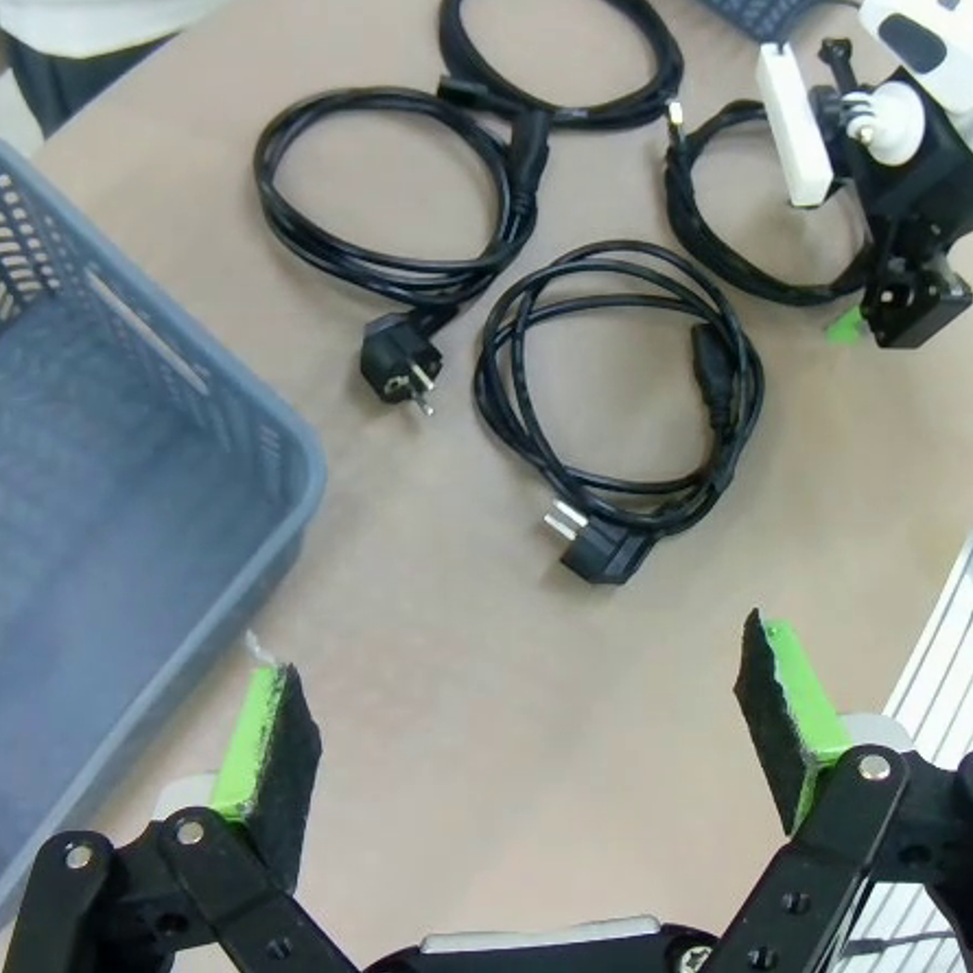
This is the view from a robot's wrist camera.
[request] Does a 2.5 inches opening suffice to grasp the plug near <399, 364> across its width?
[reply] yes
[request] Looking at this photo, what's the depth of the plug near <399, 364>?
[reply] 14.6 inches or so.
